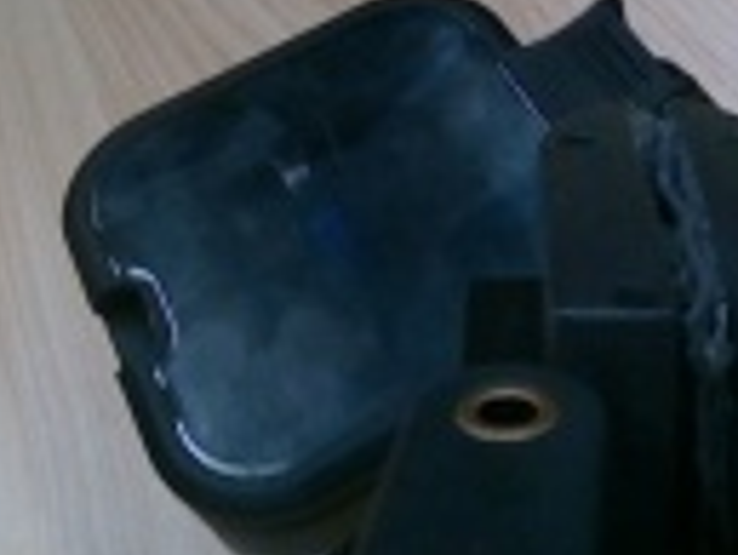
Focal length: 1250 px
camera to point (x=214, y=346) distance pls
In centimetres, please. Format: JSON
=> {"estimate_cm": 17.5}
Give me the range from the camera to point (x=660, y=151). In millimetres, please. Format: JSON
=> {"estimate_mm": 106}
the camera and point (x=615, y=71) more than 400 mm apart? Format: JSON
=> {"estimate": false}
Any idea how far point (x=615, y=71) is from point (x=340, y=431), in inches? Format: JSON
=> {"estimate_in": 2.7}
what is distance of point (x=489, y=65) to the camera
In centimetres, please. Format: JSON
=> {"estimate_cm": 19.1}
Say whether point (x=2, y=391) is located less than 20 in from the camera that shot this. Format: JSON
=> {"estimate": true}
